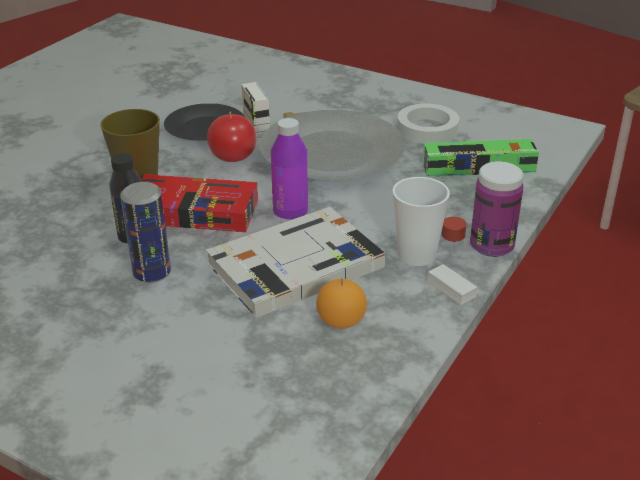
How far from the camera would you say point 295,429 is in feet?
3.267

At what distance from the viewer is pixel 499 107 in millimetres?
1651

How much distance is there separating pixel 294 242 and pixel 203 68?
68.2 cm

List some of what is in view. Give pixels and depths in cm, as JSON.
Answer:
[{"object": "block", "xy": [452, 284], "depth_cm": 118.0}]

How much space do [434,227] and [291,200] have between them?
0.235 metres

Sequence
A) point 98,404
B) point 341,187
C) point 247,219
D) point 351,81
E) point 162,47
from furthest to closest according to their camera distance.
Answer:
point 162,47 → point 351,81 → point 341,187 → point 247,219 → point 98,404

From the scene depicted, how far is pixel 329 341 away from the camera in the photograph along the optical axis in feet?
3.665

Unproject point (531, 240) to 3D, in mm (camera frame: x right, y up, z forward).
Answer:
(315, -1, 1324)

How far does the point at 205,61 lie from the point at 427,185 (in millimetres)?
763

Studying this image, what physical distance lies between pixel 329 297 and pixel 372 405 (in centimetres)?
15.2

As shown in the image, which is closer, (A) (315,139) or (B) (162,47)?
(A) (315,139)

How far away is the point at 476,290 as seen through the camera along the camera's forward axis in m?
1.179

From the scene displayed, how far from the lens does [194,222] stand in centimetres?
131.9

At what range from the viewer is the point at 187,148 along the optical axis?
1.529 meters

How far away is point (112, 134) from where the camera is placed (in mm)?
1357

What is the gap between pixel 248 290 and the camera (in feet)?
3.817

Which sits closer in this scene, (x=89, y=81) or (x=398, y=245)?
(x=398, y=245)

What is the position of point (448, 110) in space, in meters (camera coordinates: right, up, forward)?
(0.229, 0.231, 1.589)
